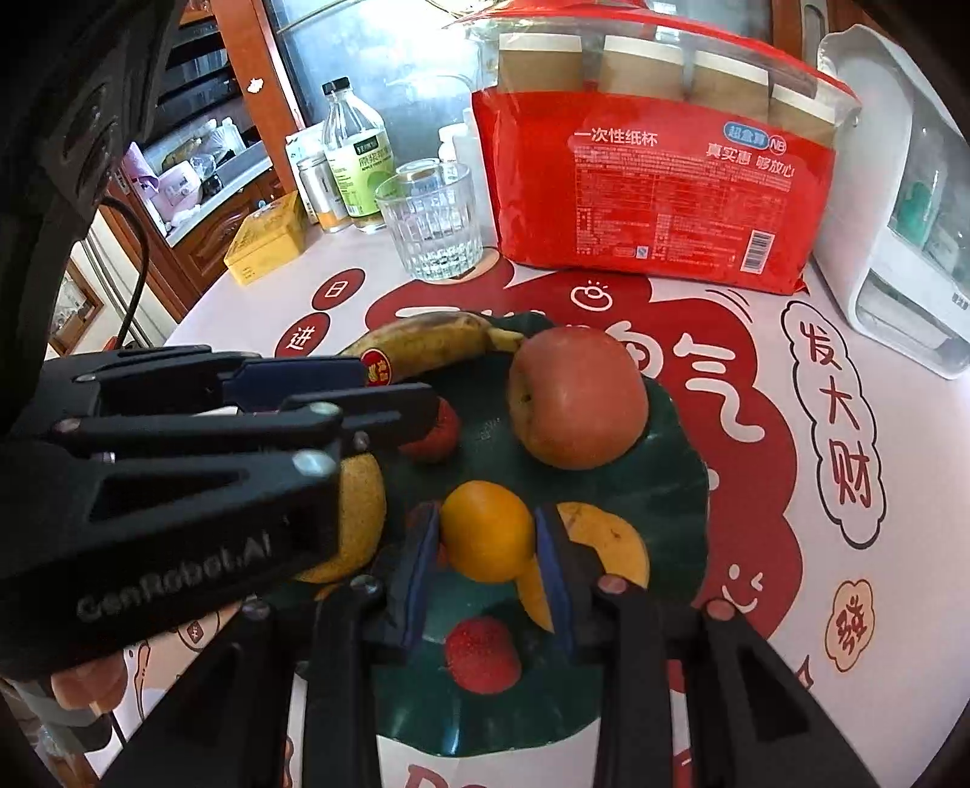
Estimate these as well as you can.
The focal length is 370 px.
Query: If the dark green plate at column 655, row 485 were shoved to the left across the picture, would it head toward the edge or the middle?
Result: the middle
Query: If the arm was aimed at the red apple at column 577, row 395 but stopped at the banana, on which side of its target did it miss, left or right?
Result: left
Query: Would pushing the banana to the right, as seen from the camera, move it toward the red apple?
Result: yes
